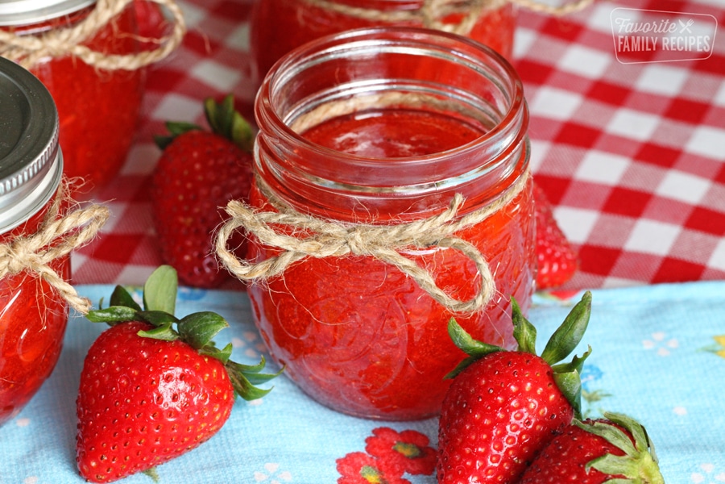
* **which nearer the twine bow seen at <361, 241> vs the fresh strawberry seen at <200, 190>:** The twine bow.
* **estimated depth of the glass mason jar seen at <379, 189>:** 34.6 centimeters.
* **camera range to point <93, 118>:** 43.2 centimeters.
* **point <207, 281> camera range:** 43.0 centimeters.
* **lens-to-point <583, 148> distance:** 49.8 centimeters.
